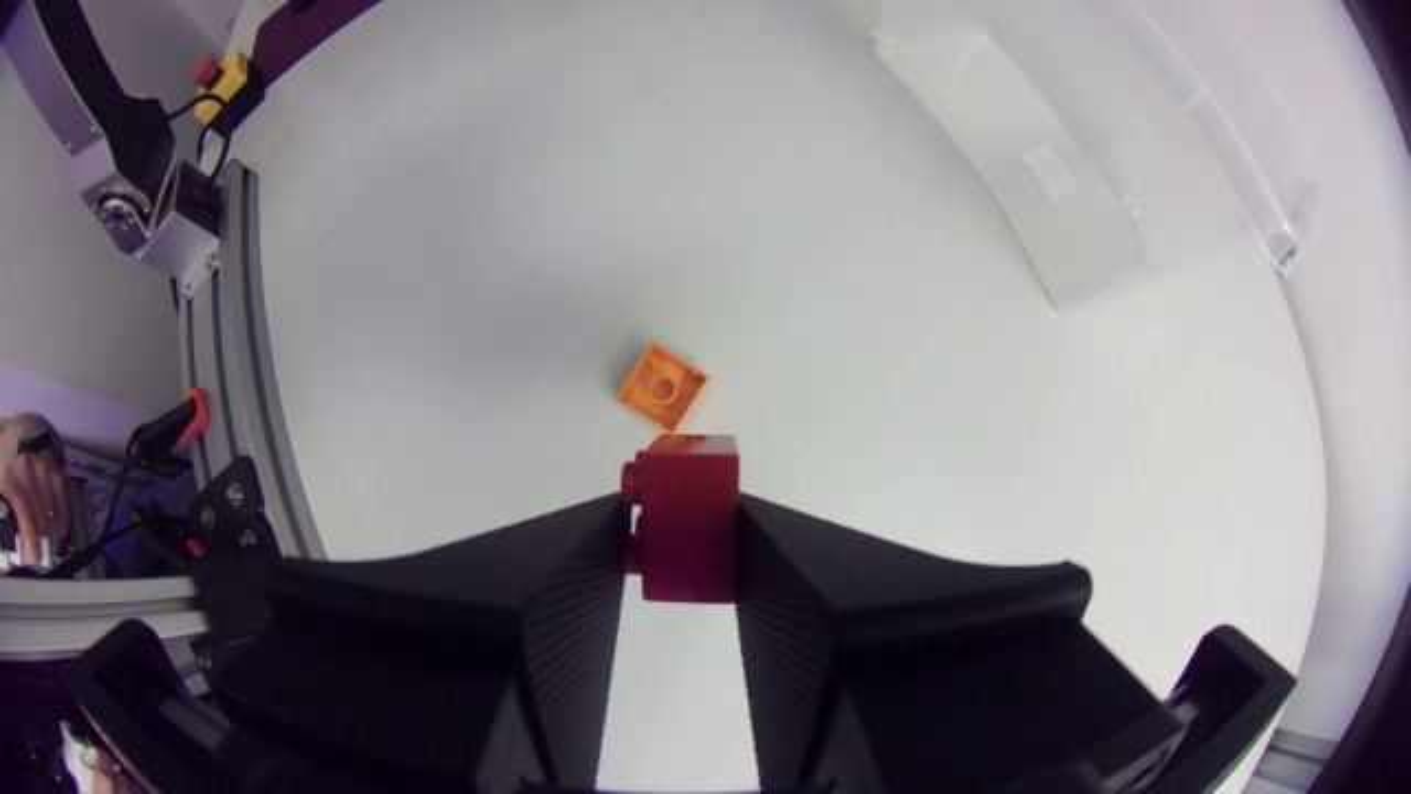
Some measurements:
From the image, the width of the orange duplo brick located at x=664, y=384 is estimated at 3.0 cm.
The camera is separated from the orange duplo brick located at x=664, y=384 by 22.9 cm.
